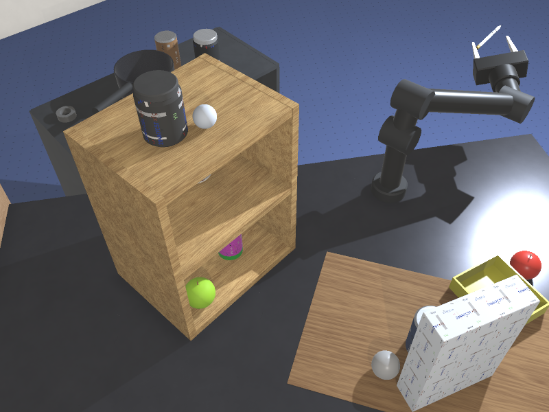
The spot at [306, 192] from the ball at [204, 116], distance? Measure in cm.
57.7
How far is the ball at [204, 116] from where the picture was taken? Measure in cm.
93.3
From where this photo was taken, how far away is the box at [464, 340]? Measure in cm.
88.3
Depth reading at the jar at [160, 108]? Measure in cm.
86.5
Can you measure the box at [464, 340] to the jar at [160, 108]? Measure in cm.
62.0
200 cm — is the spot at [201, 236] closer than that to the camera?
yes
